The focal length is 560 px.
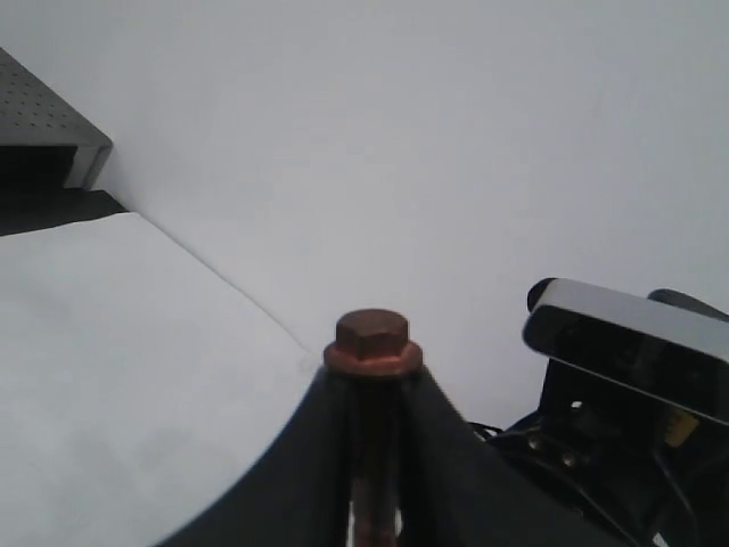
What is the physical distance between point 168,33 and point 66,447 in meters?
0.514

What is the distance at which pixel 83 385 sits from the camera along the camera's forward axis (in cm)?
51.6

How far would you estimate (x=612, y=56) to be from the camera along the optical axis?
56.0cm

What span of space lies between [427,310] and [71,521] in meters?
0.418

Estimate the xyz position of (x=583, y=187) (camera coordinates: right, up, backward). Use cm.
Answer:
(23.0, 6.5, -59.6)

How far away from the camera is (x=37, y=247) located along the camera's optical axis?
627 mm

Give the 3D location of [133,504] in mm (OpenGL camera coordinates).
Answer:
(-185, -204, -453)

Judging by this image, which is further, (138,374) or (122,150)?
(122,150)

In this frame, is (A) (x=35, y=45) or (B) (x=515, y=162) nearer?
(B) (x=515, y=162)

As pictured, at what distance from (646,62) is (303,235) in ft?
1.399

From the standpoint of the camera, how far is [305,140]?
0.695 meters

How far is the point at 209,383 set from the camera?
61.3 centimetres

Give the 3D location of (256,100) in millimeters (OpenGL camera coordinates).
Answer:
(-136, 186, -706)

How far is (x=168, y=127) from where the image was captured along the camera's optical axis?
2.499ft

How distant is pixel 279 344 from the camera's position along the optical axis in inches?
29.30

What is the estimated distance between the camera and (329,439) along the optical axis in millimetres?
86

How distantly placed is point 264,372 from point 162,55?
1.411 feet

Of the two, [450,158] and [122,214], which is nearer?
[450,158]

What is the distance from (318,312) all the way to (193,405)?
0.712 ft

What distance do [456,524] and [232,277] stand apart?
741mm

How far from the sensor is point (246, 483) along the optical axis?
0.245 ft
